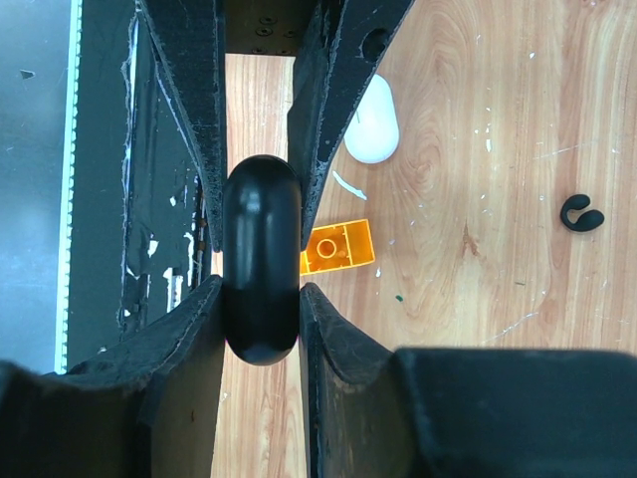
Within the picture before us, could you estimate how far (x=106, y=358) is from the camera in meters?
0.08

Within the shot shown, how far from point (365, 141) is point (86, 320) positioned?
0.28m

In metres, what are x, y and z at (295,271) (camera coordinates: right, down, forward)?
(-0.007, 0.010, 0.131)

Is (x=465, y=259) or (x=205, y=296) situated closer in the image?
(x=205, y=296)

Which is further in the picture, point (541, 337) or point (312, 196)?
point (541, 337)

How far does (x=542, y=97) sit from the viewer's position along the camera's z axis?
1.060 feet

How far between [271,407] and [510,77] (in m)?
0.32

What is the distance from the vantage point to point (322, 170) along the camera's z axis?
0.456 feet

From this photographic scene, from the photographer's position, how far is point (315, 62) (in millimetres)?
125

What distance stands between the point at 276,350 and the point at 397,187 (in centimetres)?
23.0

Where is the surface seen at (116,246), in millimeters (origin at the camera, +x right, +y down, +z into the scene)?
(-176, 7, 358)

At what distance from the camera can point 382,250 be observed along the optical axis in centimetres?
33.8

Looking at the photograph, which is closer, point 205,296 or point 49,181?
point 205,296

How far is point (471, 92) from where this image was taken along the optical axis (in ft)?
1.07

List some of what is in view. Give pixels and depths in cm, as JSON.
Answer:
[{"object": "orange block", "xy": [337, 247], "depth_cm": 30.4}, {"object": "white charging case", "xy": [371, 119], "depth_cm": 31.2}, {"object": "dark earbud", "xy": [582, 213], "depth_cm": 32.2}]

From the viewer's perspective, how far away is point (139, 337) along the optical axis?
92 mm

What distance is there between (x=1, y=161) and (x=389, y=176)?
35.0 centimetres

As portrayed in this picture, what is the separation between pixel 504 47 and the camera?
32.4 cm
